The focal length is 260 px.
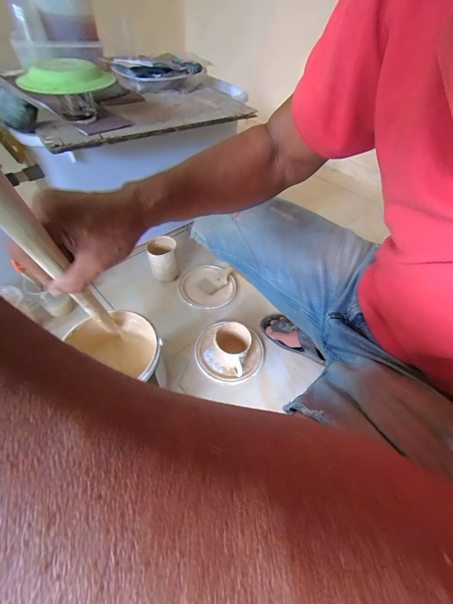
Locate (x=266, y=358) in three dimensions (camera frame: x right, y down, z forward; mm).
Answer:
(105, 148, 690)

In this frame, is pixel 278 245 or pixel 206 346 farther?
pixel 206 346

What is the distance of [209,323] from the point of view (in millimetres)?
754

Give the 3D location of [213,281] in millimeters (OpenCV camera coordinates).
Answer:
(-40, -65, 833)

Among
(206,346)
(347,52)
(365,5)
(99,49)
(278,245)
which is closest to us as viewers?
(365,5)

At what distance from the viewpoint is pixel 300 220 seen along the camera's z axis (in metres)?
0.478

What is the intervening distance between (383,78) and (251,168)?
6.12 inches

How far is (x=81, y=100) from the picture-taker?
20.40 inches

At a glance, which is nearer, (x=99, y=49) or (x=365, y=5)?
(x=365, y=5)

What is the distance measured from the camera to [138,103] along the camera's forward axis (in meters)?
0.671

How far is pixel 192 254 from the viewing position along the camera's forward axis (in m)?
0.912

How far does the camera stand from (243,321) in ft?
2.528

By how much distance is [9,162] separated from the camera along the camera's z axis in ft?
2.086

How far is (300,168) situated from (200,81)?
68.5cm

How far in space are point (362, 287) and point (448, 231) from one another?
19.8 centimetres

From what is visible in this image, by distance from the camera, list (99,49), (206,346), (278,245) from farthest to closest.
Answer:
(99,49) > (206,346) > (278,245)

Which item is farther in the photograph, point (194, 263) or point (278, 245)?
point (194, 263)

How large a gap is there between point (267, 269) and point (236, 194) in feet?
0.566

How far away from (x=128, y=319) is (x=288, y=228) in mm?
376

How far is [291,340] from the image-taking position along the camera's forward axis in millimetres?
696

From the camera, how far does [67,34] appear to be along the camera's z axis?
30.00 inches

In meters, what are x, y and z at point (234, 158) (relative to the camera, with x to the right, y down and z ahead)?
(0.010, -0.174, 0.319)

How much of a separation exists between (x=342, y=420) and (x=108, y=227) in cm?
25.8
